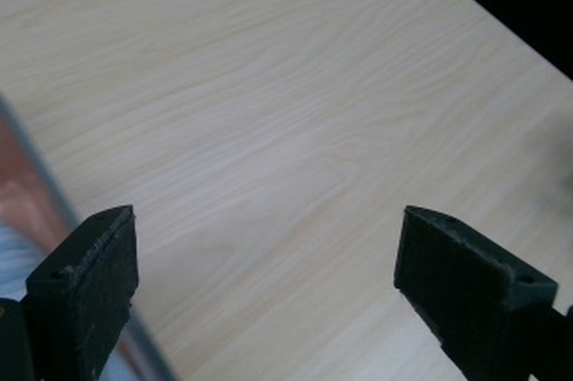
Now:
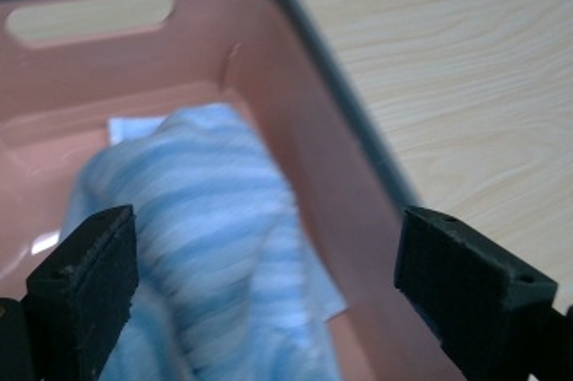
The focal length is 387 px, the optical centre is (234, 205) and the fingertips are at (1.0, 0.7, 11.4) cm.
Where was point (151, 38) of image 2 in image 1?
out of view
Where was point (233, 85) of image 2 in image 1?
[12, 177]
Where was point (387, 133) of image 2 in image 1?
[195, 187]
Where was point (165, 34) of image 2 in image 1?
out of view
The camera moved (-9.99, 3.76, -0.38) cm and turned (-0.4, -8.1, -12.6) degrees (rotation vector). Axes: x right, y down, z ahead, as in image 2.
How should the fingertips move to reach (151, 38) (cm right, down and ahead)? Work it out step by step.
In image 1: out of view, so can't triangulate
Estimated depth ≈ 22.3 cm
Right of the camera ≈ -4.8 cm
Down from the camera ≈ -9.8 cm
Offset = (right, down, depth) - fingertips = (-4.8, -9.8, 22.3) - (1.0, 0.7, 11.4) = (-5.8, -10.5, 10.9) cm
Between the fingers? no
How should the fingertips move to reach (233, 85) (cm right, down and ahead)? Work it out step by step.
In image 1: (12, 177)
Lens distortion: small
With the camera's turn undone = (12, 177) rotated by (0.4, 8.1, 12.6) degrees = (90, 137)
Parallax in x = 90 - 233 = -143 px
Pixels from centre = 90 - 234 = -144 px
Depth = (focal length * move right - pixels from centre * move ahead) / parallax = (387 * (-9.99) - (-144) * (-0.38)) / (-143) = (-3866.13 - 54.72) / (-143) = -3920.85 / (-143) = 27.4 cm
Right of the camera = (x - centre x) * depth / focal length = (233 - 234) * 27.4 / 387 = -0.1 cm
Down from the camera = (y - centre y) * depth / focal length = (85 - 205) * 27.4 / 387 = -8.5 cm
Offset = (right, down, depth) - fingertips = (-0.1, -8.5, 27.4) - (1.0, 0.7, 11.4) = (-1.1, -9.2, 16.0) cm
Between the fingers? no
